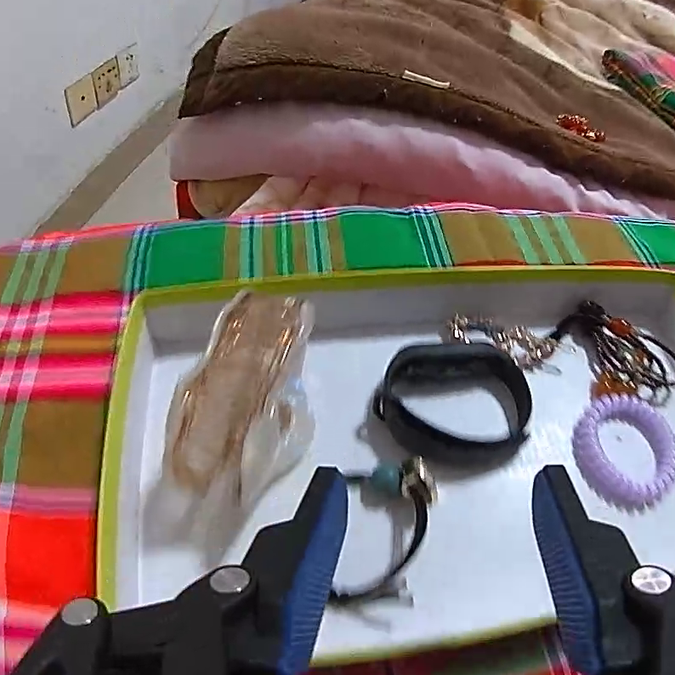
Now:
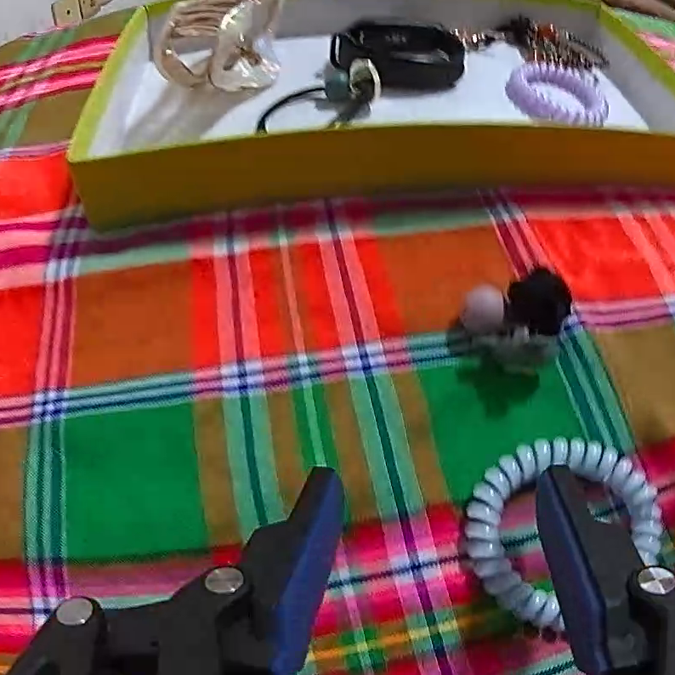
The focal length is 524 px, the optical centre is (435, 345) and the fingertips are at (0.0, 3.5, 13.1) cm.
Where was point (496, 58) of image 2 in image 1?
[562, 374]
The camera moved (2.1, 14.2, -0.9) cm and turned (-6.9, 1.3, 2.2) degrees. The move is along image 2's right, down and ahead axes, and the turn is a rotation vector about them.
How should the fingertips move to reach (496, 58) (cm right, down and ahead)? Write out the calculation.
Same point in image 1: (562, 374)
Lens distortion: too large to triangulate
Depth by eye ≈ 26.0 cm
Right of the camera ≈ 3.4 cm
Down from the camera ≈ -16.1 cm
From the fingertips = (right, down, depth) - fingertips = (3.4, -16.1, 26.0) - (0.0, 3.5, 13.1) = (3.4, -19.6, 12.9) cm
Between the fingers? no
